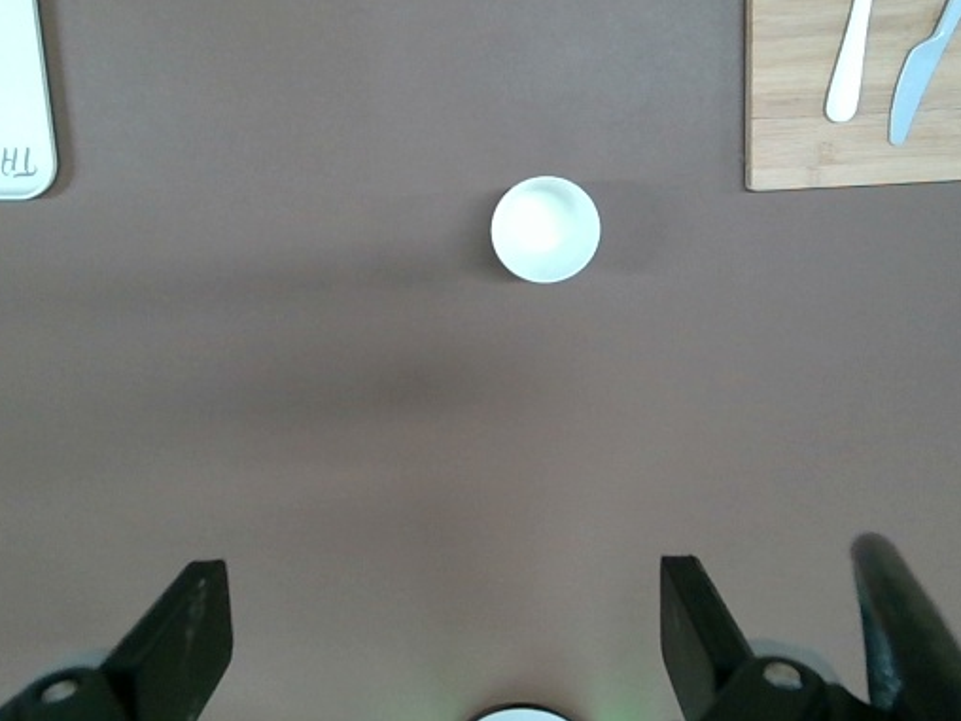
(1) For the fingers to point straight at the white cup at [545, 222], how much horizontal and vertical travel is needed? Use m. No need to be exact.
Solution: 0.06 metres right and 0.07 metres up in the gripper's own frame.
(2) What forward distance along the tool axis separates the fingertips from the white cup at [545, 222]? Use m. No need to be exact.
Solution: 0.43 metres along the approach axis.
